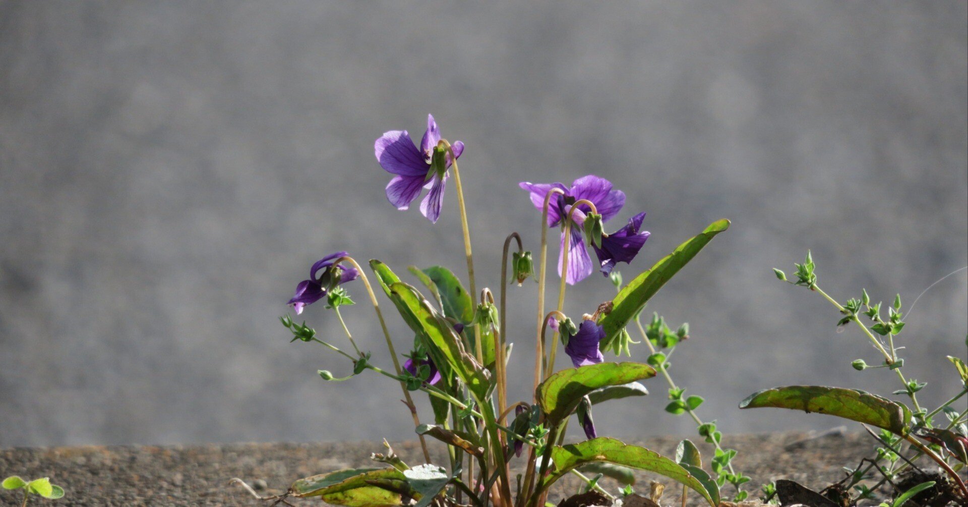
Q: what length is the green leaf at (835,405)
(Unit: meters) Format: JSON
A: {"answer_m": 0.032}
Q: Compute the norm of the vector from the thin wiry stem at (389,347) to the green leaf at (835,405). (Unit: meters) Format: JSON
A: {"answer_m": 0.088}
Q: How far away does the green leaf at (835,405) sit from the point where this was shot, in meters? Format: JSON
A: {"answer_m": 0.234}
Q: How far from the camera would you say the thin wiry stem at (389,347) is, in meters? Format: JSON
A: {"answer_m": 0.249}
